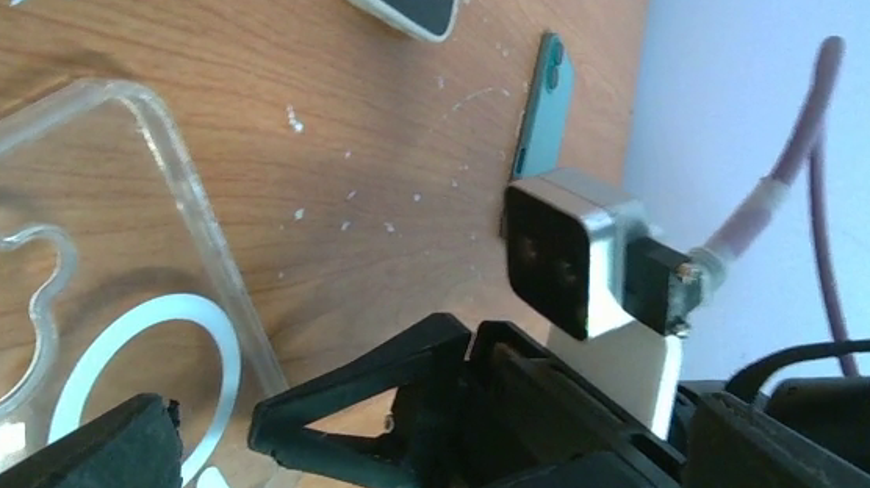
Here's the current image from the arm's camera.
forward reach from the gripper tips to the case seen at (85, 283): 0.05 metres
